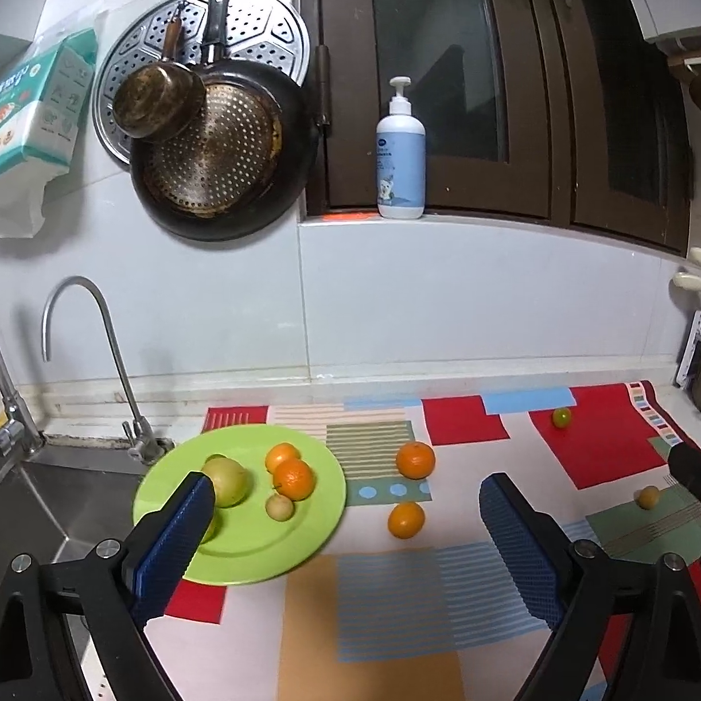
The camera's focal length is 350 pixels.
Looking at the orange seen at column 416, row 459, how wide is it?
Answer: approximately 4.1 centimetres
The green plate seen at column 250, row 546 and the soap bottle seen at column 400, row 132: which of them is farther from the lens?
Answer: the soap bottle
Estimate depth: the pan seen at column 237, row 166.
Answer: approximately 30.6 centimetres
